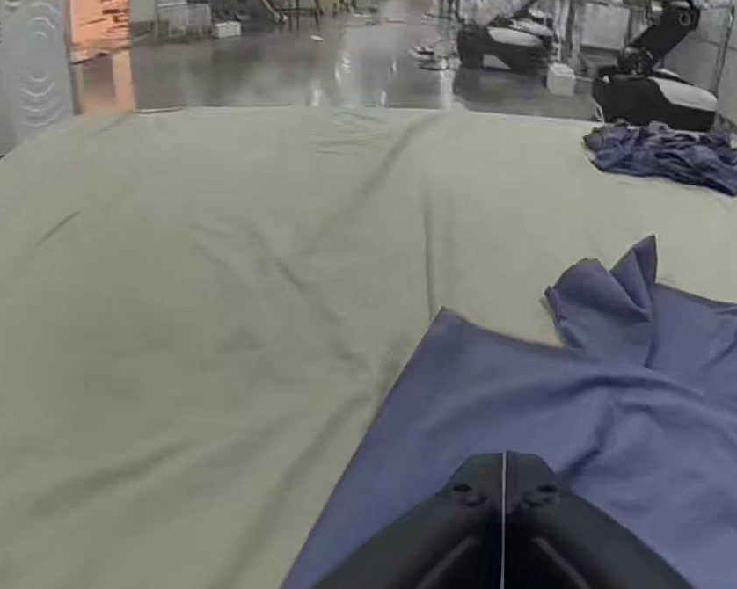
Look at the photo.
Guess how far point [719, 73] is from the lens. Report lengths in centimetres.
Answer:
The range from the camera to point [719, 73] is 276.2 cm.
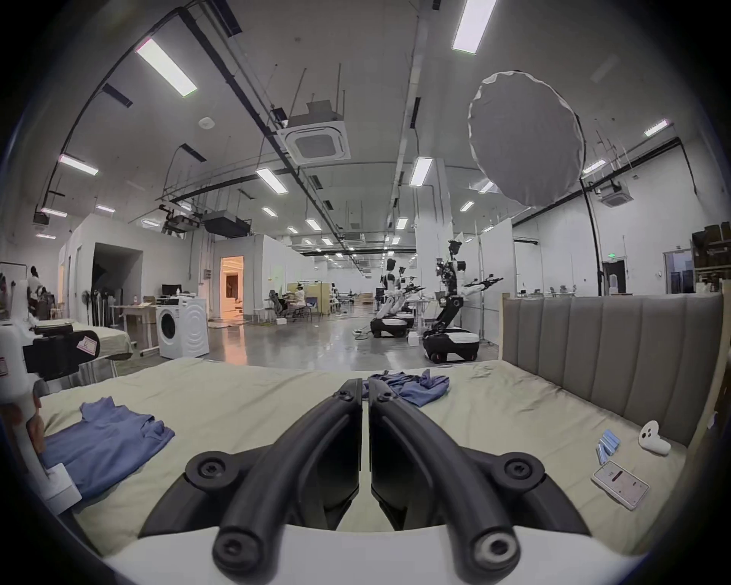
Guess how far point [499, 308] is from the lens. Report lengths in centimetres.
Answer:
The range from the camera to point [499, 308] is 108.8 cm.
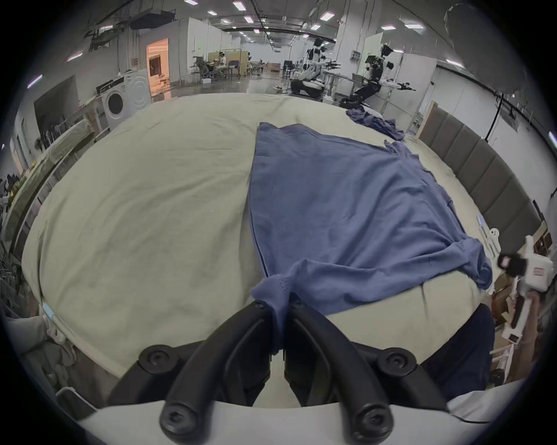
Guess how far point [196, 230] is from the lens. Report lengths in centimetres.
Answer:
The range from the camera to point [196, 230] is 22.4 cm.
